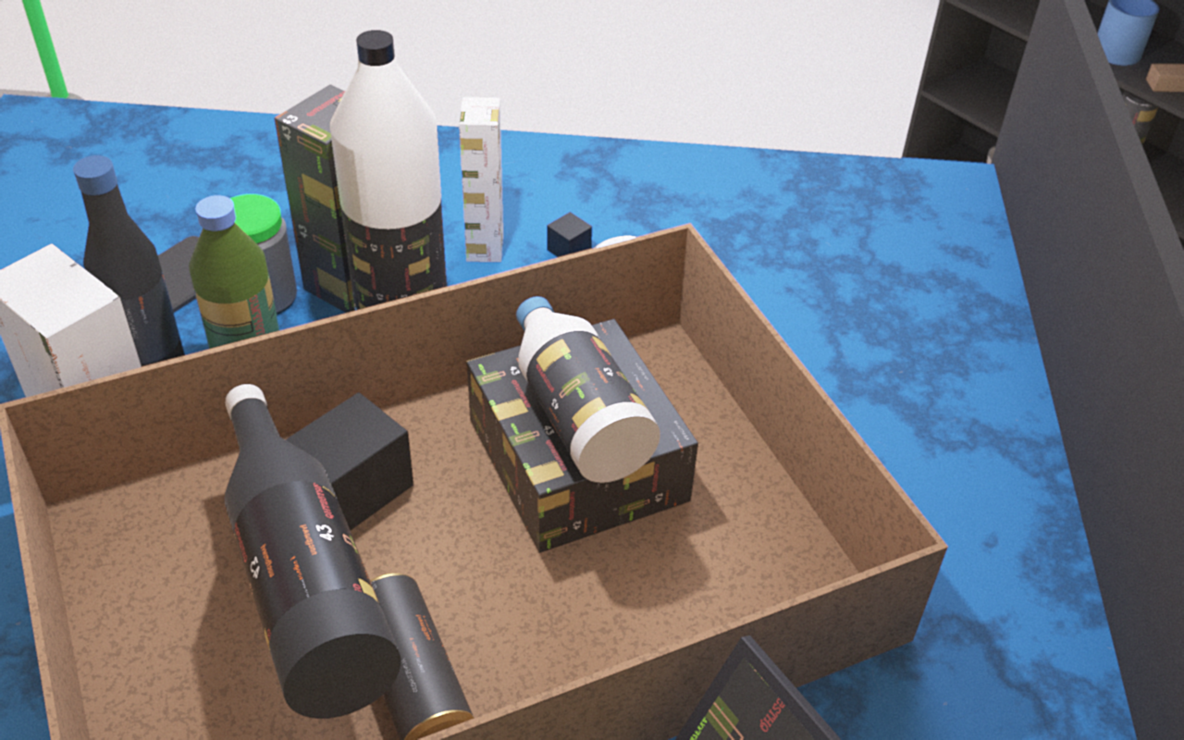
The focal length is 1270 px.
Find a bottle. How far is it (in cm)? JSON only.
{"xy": [127, 263], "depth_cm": 104.9}
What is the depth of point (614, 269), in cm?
114.9
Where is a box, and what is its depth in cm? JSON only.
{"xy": [482, 178], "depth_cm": 122.2}
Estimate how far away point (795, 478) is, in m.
1.088
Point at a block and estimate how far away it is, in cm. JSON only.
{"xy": [568, 235], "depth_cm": 127.8}
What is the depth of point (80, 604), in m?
0.984
